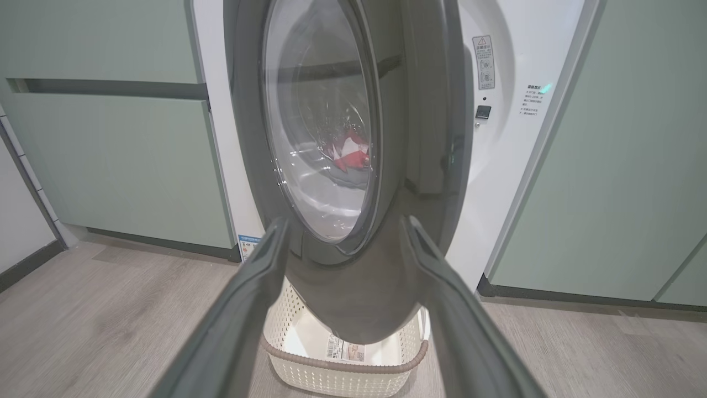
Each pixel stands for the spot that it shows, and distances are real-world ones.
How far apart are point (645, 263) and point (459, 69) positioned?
82.4 centimetres

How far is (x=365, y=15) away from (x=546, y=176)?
55.1 centimetres

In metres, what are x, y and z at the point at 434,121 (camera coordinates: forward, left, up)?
(0.114, -0.034, 0.037)

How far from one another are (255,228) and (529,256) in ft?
2.161

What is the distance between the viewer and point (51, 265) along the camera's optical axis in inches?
30.56

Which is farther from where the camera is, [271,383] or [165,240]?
[165,240]

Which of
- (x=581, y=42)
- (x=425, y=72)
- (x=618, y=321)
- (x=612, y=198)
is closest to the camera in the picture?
(x=425, y=72)

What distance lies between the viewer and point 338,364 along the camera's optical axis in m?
0.420

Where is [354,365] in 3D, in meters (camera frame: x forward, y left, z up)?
(0.420, -0.003, -0.243)

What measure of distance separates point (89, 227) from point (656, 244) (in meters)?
1.559

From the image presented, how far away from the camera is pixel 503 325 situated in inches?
27.16

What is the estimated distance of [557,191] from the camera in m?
0.532

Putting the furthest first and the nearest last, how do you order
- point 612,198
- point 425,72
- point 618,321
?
point 618,321 → point 612,198 → point 425,72

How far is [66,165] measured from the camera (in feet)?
2.231

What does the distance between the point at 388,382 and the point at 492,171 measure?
0.428 meters

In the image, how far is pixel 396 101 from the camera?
0.394ft

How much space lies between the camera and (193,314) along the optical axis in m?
0.669

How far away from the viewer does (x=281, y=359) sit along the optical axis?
1.412 feet

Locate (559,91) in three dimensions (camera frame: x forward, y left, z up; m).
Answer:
(0.444, -0.348, 0.199)

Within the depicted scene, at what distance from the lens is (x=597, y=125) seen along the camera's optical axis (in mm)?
461

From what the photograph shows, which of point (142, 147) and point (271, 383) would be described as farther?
point (142, 147)

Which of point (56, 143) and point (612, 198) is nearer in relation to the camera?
point (612, 198)

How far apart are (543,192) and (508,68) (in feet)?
0.841
